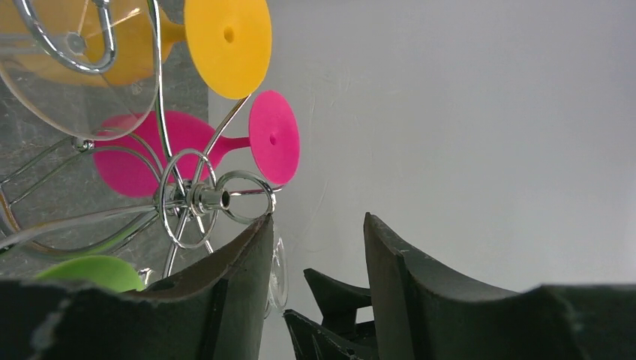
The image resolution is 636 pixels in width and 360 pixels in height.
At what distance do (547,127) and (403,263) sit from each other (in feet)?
2.406

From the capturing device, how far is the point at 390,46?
0.715 meters

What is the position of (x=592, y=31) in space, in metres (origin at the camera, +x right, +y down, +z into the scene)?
(0.530, -0.296, 0.633)

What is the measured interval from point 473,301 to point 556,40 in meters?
0.810

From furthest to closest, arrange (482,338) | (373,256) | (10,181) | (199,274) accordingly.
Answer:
(10,181) > (373,256) > (199,274) > (482,338)

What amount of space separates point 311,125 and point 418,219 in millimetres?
326

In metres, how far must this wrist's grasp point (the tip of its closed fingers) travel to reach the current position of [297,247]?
0.664

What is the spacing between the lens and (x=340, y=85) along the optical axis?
29.32 inches

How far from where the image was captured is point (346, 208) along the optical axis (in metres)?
0.763

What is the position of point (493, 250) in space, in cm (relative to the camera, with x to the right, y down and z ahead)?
(36.9, 15.1, 70.2)

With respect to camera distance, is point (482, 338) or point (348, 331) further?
point (348, 331)

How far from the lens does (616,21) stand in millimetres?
624

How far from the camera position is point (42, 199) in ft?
1.321

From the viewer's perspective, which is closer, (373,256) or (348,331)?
(373,256)

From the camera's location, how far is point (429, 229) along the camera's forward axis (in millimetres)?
726

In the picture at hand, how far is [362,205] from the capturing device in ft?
2.475

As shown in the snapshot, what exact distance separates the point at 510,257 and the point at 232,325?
0.760 m

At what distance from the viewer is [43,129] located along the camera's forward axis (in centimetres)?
40.5

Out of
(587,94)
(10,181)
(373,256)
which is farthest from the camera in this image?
(587,94)

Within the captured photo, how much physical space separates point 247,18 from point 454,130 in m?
0.601

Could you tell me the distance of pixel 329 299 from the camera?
0.449 metres

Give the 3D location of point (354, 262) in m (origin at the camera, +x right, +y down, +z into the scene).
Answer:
(0.073, 0.192, 0.768)

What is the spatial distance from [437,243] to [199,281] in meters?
0.718

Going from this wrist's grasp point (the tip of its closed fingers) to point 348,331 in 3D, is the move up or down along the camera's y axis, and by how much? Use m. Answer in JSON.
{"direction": "down", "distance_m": 0.175}

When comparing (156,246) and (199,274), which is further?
(156,246)

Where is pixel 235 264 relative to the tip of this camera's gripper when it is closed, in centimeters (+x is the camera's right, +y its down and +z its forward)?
(-2.2, 0.4, -6.0)

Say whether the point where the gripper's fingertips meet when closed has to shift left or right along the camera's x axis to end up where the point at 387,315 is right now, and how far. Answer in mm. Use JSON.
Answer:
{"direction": "right", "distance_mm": 21}
